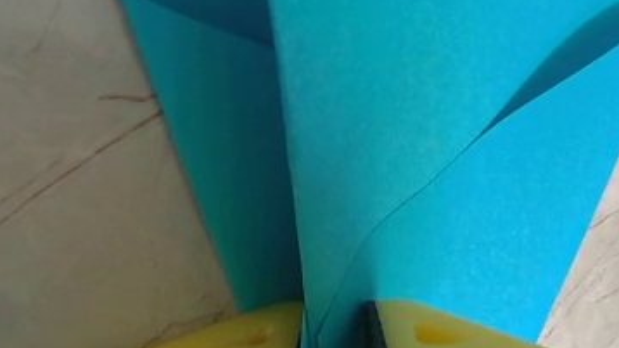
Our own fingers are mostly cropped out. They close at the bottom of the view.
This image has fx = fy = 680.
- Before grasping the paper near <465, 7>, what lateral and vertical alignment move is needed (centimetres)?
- 1.7 centimetres to the right / 4.0 centimetres up
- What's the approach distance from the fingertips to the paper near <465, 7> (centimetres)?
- around 1.9 centimetres
